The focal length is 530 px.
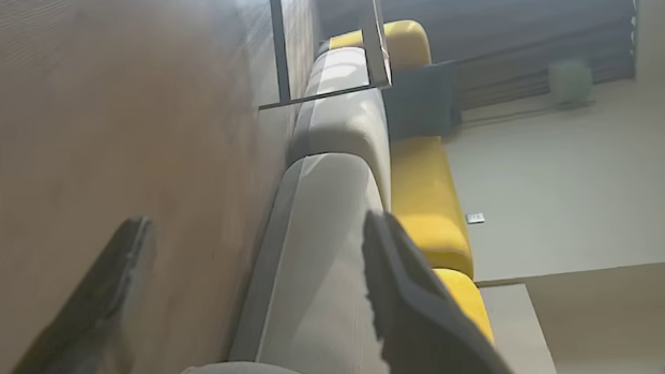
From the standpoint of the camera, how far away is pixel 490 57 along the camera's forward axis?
120.74 inches

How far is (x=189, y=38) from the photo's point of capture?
1.166 m

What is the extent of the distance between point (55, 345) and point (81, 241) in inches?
28.07

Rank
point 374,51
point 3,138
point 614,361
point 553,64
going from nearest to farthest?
point 3,138, point 374,51, point 614,361, point 553,64

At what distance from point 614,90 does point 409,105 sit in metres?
1.363

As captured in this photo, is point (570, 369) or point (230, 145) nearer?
point (230, 145)

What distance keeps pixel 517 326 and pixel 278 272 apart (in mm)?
1243

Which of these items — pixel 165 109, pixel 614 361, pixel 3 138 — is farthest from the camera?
pixel 614 361

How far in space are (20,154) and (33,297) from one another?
0.593 feet

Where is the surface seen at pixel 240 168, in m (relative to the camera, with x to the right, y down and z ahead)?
(-0.239, -0.049, 1.333)

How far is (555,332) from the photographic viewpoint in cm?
237.1

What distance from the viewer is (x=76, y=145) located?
0.731 meters

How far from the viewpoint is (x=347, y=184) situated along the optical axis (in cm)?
146.1

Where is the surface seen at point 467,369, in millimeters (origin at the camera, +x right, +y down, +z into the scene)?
(18, 24, 73)

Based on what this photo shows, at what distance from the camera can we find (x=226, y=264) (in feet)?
3.780

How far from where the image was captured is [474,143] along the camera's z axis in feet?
9.695

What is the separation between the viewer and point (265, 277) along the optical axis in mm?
1236

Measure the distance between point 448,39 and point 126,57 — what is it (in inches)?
94.84

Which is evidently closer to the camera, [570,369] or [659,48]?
[570,369]

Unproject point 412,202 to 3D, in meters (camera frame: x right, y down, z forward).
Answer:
(0.323, 0.056, 2.204)

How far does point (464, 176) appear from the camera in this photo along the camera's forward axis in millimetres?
2744

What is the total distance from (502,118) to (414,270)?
319.1cm

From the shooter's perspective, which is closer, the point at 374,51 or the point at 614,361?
the point at 374,51
